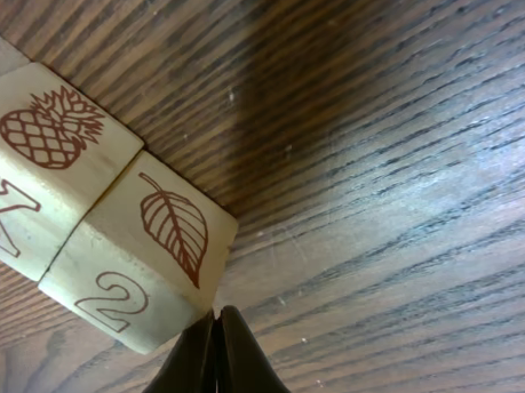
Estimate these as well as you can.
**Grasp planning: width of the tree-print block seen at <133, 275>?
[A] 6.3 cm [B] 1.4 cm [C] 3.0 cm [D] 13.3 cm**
C

